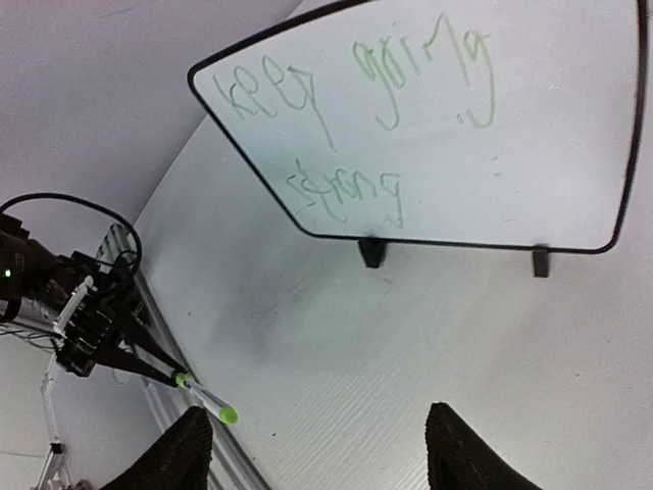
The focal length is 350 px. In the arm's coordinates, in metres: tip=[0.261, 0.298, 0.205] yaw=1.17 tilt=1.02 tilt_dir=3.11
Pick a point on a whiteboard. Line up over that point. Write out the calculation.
Whiteboard: at (472, 121)
Going straight down, the gripper lands at: (454, 403)
Error right in the picture ≈ 0.062 m
Error up in the picture ≈ 0.146 m
Picture right, in the arm's axes = (cos(yaw), sin(yaw)) = (cos(1.17), sin(1.17)) = (0.390, 0.921)
Picture up, in the arm's axes = (-sin(yaw), cos(yaw)) = (-0.921, 0.390)
Move = error right * picture right + error up * picture up = 0.062 * (0.390, 0.921) + 0.146 * (-0.921, 0.390) = (-0.110, 0.114) m
Goal = tip + move = (0.261, 0.298) + (-0.110, 0.114) = (0.151, 0.412) m
Distance to move = sqrt((-0.110)^2 + 0.114^2) = 0.158 m
Lined up before moving (within 0.02 m)? 0.158 >= 0.02, so no
